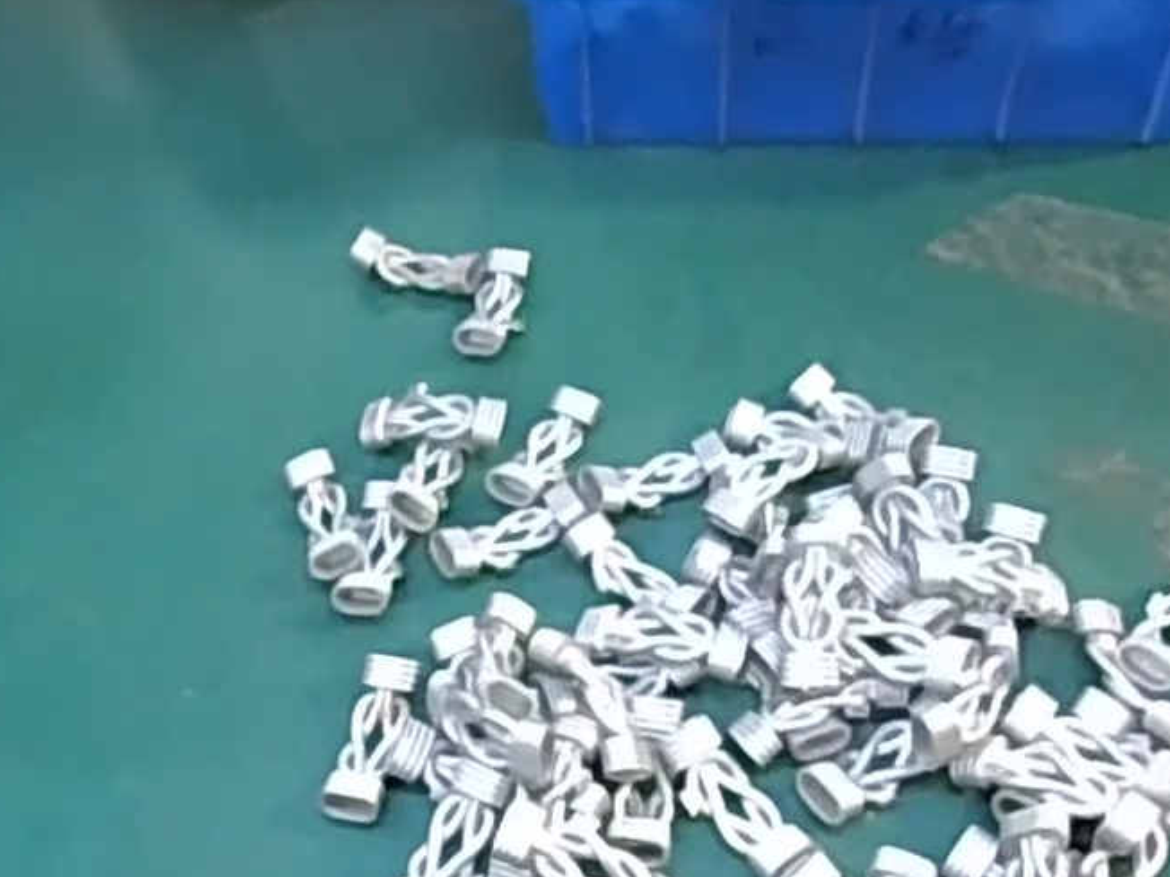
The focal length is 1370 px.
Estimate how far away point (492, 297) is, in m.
0.435
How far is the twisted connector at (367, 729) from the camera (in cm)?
34.6
